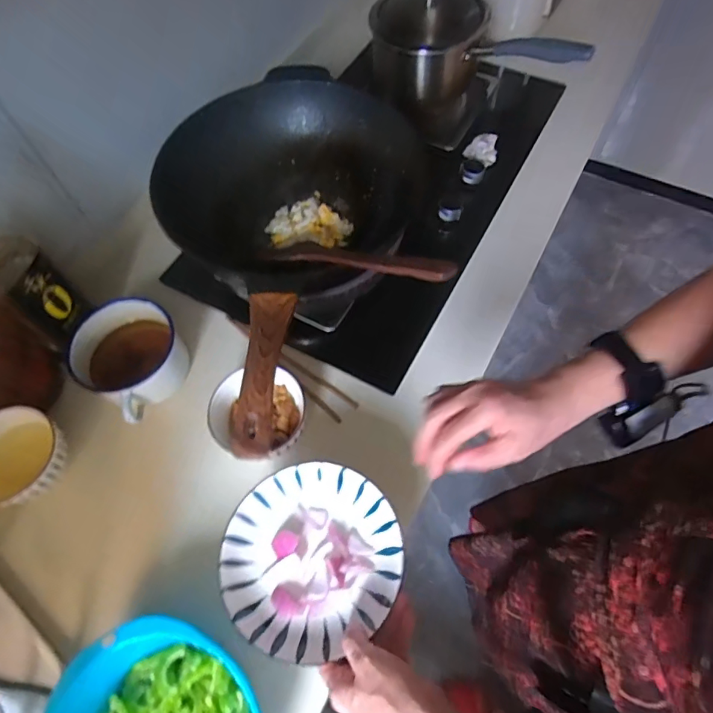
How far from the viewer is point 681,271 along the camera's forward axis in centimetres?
160.7

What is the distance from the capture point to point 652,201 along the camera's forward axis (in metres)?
1.849

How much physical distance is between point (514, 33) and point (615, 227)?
107.4 cm

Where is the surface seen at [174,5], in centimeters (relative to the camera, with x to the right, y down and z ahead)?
(-49.0, -94.9, 129.1)

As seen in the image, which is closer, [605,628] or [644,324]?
[605,628]

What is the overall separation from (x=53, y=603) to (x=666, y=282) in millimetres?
1779

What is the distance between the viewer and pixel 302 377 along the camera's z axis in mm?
660

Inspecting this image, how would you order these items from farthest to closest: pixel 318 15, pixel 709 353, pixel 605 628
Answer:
pixel 318 15, pixel 709 353, pixel 605 628

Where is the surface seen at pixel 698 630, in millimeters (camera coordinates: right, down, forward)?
(169, 136, 236)

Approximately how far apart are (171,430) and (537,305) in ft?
4.308

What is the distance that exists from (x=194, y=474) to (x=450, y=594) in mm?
909

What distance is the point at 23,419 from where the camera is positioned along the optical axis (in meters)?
0.574

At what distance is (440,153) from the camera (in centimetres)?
85.6

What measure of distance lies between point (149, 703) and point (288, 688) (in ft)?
0.462

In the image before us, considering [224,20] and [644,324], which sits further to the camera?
[224,20]

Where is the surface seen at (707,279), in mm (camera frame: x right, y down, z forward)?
(286, -63, 389)

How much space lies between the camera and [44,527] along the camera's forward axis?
1.878 ft

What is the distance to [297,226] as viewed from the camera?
26.66 inches

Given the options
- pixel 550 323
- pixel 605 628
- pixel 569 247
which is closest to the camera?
pixel 605 628

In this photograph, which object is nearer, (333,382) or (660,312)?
(660,312)

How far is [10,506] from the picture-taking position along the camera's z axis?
1.786ft

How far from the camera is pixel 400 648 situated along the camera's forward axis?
16.93 inches

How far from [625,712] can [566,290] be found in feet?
4.816
